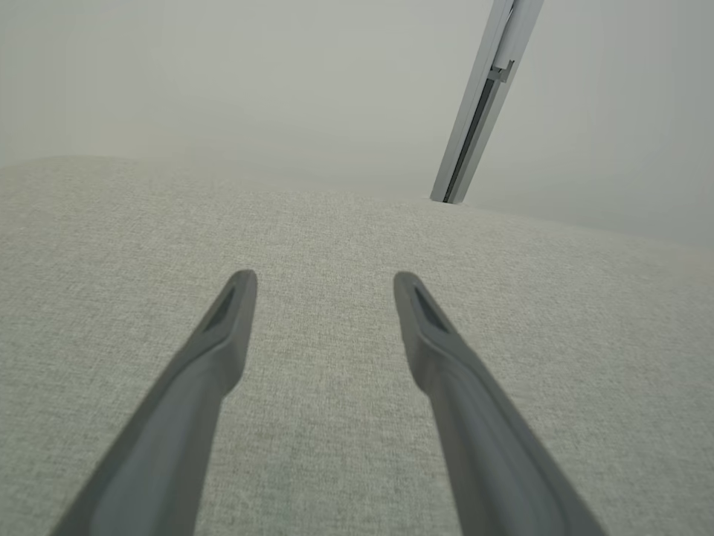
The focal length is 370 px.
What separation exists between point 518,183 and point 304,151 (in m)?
0.41

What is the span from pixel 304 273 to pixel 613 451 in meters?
0.20

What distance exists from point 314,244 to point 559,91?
57.7 cm

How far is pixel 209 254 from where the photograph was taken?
251 millimetres

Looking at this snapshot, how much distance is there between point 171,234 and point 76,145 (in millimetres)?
556

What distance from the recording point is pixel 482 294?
26.8 centimetres

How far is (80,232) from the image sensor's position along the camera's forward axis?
0.25 metres

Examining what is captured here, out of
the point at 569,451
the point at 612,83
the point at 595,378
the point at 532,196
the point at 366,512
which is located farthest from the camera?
the point at 532,196

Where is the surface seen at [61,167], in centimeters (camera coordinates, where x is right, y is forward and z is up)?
(-30.4, 34.9, 10.4)

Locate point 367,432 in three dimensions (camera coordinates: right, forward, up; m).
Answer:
(0.005, 0.170, -0.076)

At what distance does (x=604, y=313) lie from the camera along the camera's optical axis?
27.5 centimetres

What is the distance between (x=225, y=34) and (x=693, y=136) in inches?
32.56

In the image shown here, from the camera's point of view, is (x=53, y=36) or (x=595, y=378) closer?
(x=595, y=378)

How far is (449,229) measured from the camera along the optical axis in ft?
1.16

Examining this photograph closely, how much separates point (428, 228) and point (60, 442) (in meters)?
0.30

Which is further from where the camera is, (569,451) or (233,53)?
(233,53)

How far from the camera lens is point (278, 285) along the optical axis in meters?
0.24

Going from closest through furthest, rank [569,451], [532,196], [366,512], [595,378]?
1. [366,512]
2. [569,451]
3. [595,378]
4. [532,196]

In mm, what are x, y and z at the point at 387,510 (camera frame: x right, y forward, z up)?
(12, 147, -97)

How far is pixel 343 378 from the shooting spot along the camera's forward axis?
19.0cm

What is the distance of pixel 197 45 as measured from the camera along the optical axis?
0.55m

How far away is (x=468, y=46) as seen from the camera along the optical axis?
56.9 centimetres

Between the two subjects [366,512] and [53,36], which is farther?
[53,36]
